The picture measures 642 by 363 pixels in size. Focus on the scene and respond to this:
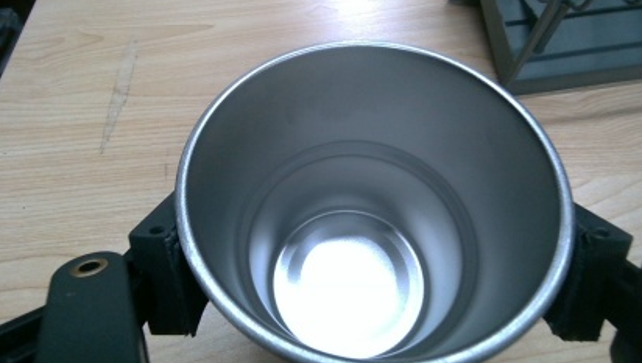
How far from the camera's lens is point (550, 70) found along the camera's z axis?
0.181 meters

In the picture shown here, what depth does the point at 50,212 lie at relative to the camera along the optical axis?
161 mm

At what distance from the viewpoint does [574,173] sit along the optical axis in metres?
0.165

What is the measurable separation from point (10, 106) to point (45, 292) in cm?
12.1

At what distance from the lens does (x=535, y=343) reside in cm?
13.0

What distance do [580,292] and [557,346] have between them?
0.085 meters

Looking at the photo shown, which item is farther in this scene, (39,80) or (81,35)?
(81,35)

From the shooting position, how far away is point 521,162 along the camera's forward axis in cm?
8.0

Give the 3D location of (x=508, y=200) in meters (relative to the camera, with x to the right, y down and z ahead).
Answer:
(0.046, 0.005, 0.083)

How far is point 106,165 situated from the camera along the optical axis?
0.569 ft

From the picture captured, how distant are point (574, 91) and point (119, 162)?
25.2 centimetres

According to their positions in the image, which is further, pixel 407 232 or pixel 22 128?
pixel 22 128

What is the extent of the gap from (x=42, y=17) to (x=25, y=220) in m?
0.160

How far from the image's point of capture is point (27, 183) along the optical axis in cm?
16.9

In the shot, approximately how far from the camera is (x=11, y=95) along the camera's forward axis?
0.653 ft

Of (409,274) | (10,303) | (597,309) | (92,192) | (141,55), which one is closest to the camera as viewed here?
(597,309)

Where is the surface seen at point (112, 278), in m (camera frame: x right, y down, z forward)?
(-0.038, 0.018, 0.062)

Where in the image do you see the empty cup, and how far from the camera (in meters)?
(373, 200), 0.121 meters
